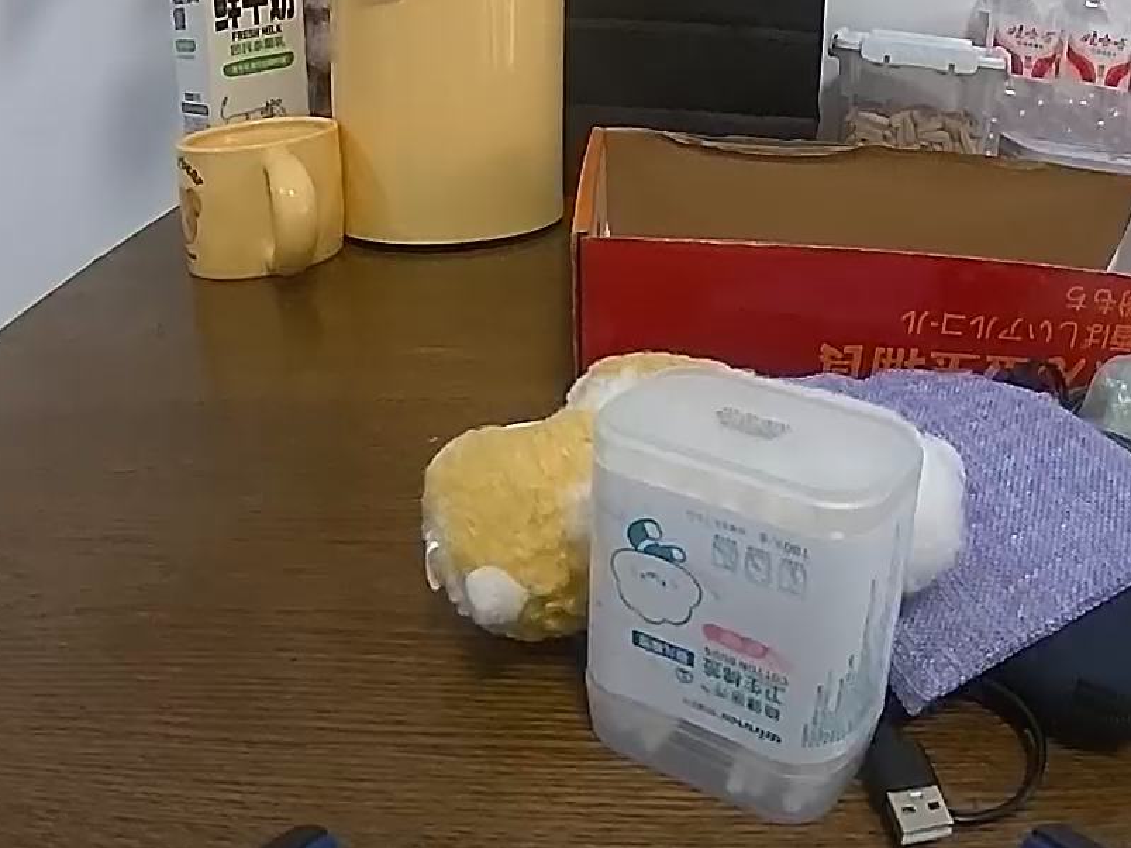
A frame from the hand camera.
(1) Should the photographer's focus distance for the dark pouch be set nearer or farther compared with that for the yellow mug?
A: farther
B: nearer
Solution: B
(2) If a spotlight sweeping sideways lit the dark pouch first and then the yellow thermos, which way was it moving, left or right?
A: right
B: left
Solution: B
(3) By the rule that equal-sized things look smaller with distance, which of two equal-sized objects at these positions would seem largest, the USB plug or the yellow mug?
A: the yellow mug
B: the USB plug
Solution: B
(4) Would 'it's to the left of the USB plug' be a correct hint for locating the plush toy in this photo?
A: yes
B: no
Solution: A
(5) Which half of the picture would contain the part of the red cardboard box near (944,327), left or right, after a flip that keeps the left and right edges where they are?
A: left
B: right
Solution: B
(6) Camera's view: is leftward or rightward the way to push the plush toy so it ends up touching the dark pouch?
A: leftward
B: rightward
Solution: B
